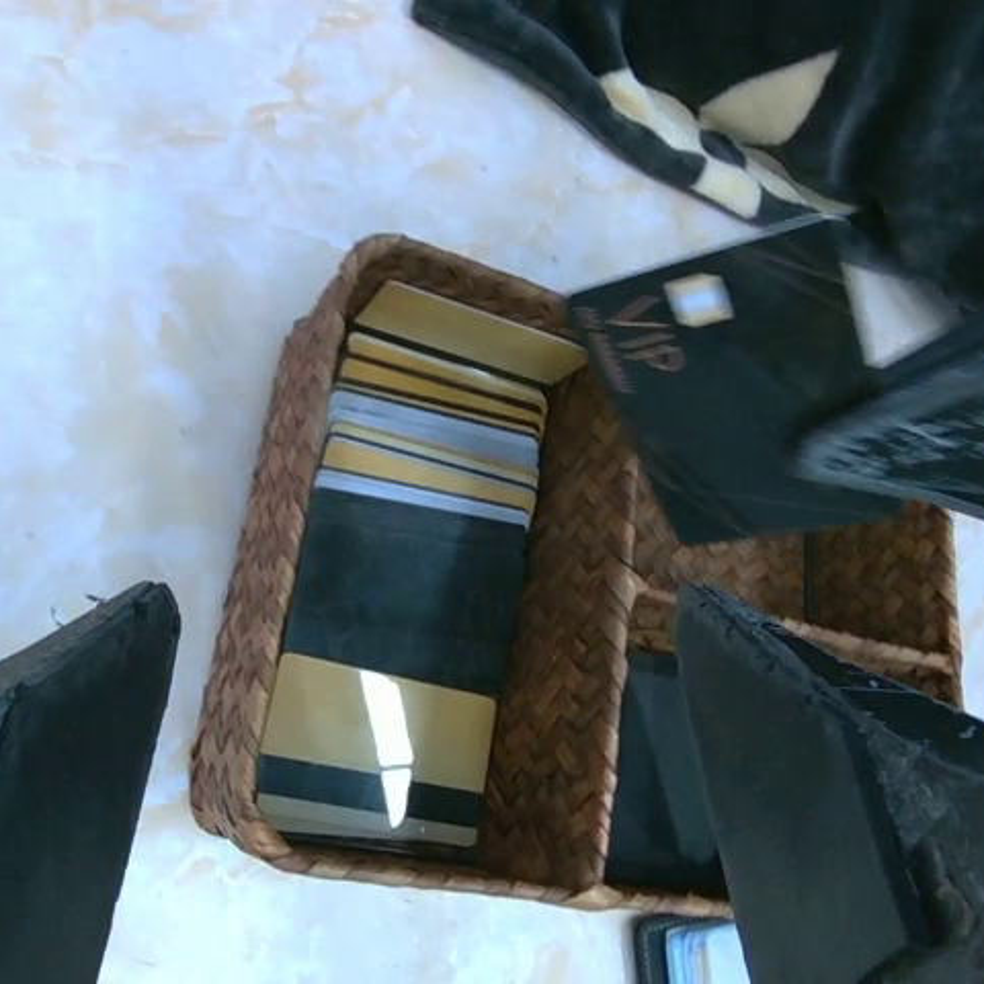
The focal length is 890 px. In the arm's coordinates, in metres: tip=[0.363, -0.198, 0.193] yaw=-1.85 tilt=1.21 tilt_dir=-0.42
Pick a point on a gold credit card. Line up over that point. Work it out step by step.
Gold credit card: pixel (411, 316)
Where the gripper would land: (244, 695)
Offset right in the picture ≈ 0.045 m
Offset up in the picture ≈ 0.133 m
Picture right, in the arm's axes = (cos(yaw), sin(yaw)) = (cos(-1.85), sin(-1.85)) = (-0.276, -0.961)
Picture up, in the arm's axes = (-sin(yaw), cos(yaw)) = (0.961, -0.276)
Move = offset right * picture right + offset up * picture up = 0.045 * (-0.276, -0.961) + 0.133 * (0.961, -0.276) = (0.115, -0.080) m
Goal = tip + move = (0.363, -0.198) + (0.115, -0.080) = (0.478, -0.278) m
Distance to move = sqrt(0.115^2 + (-0.080)^2) = 0.140 m
Lined up already (within 0.02 m)? 0.140 >= 0.02, so no
